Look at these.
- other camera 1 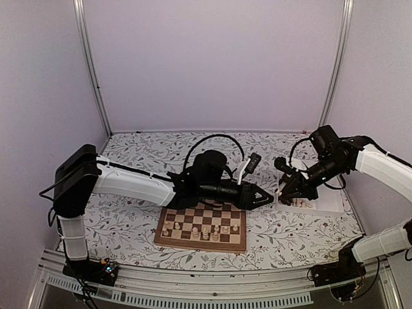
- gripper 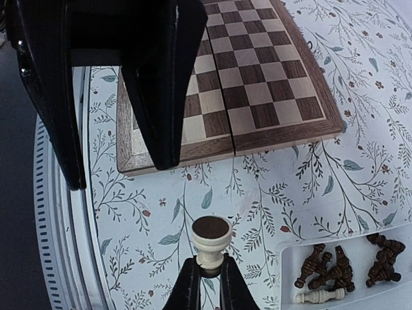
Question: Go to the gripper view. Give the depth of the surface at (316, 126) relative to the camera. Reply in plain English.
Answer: Looking through the camera, the surface at (316, 126) is about 240 millimetres away.

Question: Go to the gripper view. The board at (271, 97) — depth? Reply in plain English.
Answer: The scene depth at the board at (271, 97) is 257 millimetres.

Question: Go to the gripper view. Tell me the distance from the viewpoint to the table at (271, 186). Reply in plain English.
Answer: From the lens, the table at (271, 186) is about 251 millimetres away.

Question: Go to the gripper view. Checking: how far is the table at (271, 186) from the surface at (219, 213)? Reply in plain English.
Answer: A straight line from the table at (271, 186) to the surface at (219, 213) would be 68 millimetres long.

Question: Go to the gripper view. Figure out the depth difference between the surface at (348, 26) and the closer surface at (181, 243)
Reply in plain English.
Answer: The depth gap between the surface at (181, 243) and the farther surface at (348, 26) is 67 millimetres.

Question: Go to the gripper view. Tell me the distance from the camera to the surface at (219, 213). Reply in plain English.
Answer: The depth of the surface at (219, 213) is 250 millimetres.

